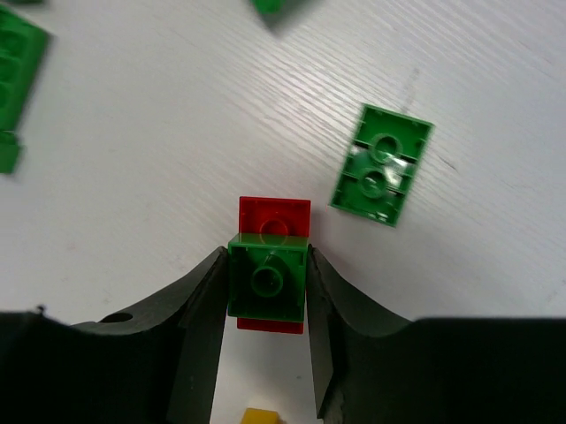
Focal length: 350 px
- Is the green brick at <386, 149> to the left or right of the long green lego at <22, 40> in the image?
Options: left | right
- right
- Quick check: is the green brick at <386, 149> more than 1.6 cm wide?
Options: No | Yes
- Yes
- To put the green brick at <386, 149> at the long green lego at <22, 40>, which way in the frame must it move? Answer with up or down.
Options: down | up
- up
